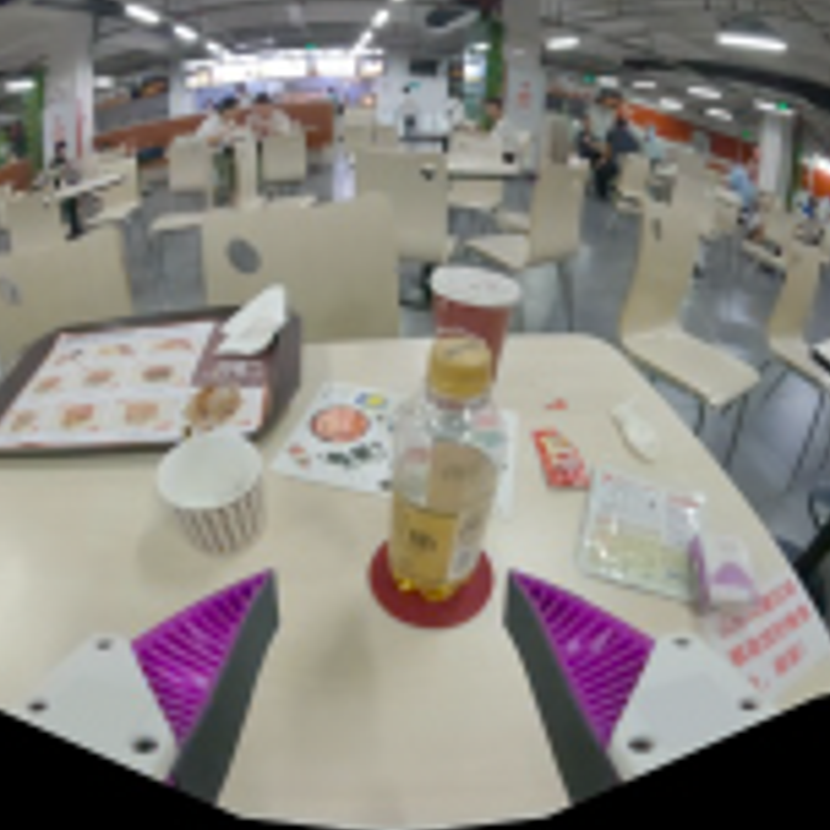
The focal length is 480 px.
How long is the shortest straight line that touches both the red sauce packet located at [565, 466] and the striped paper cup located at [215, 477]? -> Approx. 24.2 cm
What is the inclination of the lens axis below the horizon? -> Approx. 37 deg
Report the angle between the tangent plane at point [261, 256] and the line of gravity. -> Approx. 13 deg
